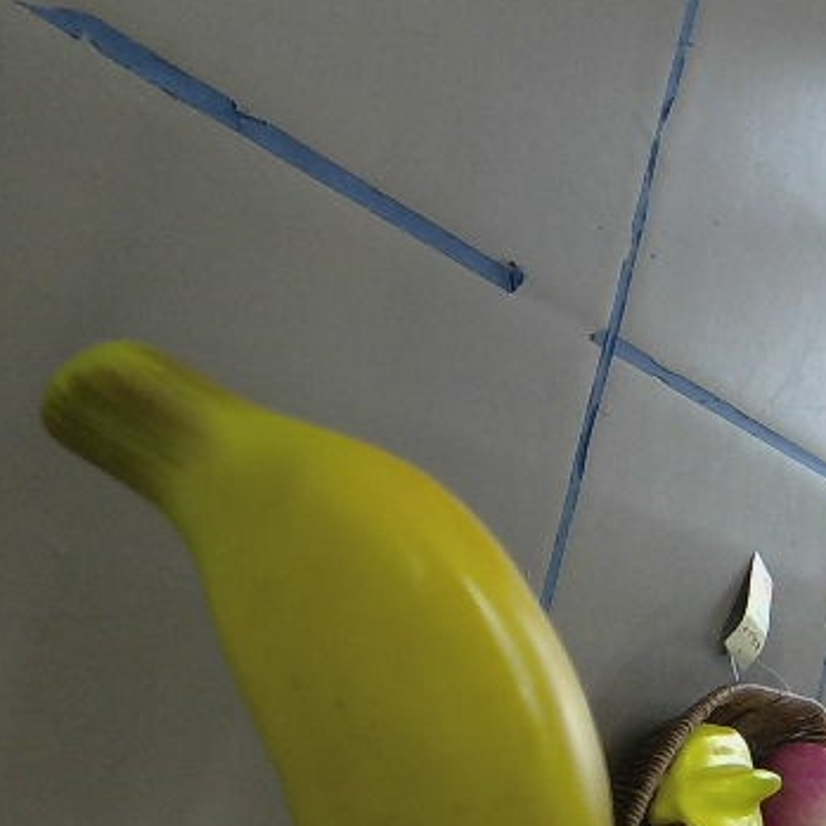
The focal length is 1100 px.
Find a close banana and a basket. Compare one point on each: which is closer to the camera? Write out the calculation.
Close banana: pixel (396, 659), depth ≈ 15.8 cm
Basket: pixel (770, 718), depth ≈ 72.6 cm
Depths: 15.8 < 72.6
Answer: close banana
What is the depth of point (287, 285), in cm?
42.6
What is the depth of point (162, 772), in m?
0.41
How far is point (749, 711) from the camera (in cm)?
69.9
